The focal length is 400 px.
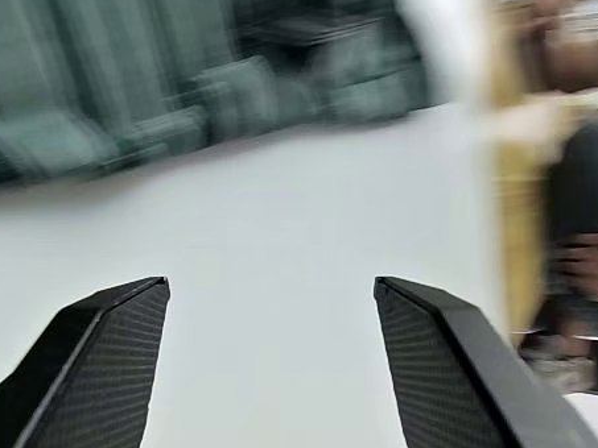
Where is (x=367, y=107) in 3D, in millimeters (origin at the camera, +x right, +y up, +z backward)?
(49, 83, -303)

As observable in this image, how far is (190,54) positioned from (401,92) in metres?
0.188

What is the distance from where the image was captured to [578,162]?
0.847 m

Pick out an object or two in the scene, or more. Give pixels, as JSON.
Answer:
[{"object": "T-shirt", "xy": [94, 42]}]

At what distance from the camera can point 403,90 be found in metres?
0.333

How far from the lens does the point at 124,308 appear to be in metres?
0.075

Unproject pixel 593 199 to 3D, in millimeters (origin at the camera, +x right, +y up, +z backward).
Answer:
(570, 44, -820)

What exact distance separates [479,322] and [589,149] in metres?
0.953

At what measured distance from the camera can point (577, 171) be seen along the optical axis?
2.761 ft

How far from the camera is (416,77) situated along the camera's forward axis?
343 millimetres

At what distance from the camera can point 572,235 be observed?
836mm

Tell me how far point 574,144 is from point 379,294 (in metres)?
0.956

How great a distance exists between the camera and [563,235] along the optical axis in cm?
84.5

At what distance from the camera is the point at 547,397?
0.059 metres

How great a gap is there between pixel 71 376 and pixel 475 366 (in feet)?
0.197
